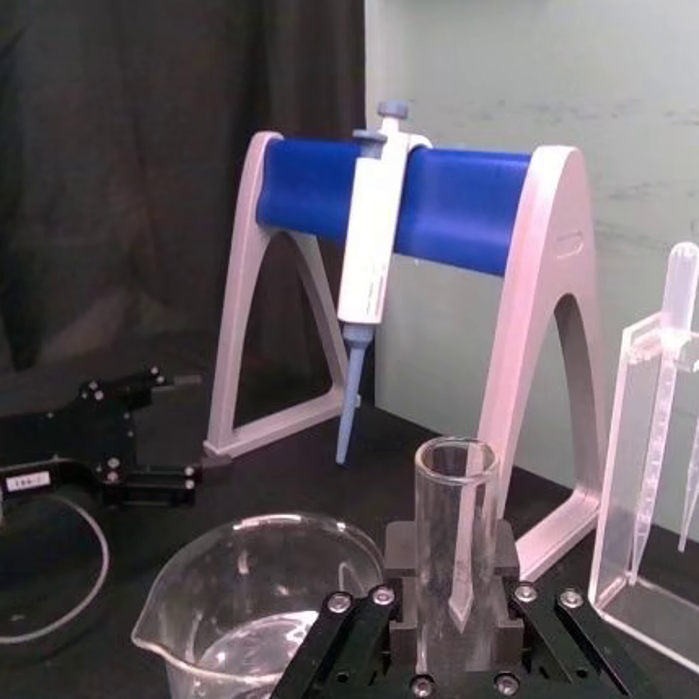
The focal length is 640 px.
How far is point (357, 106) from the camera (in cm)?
88.9
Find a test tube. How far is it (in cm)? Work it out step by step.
Pixel: (457, 468)
Opposite edges: (417, 557), (494, 557)
Span in the image = 494 - 417 = 77 px
Physical span ≈ 1.6 cm
Distance from the camera = focal length · physical span / span in the image = 640 · 1.6 / 77 = 13.3 cm
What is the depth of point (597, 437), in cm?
44.3
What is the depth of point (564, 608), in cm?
13.3
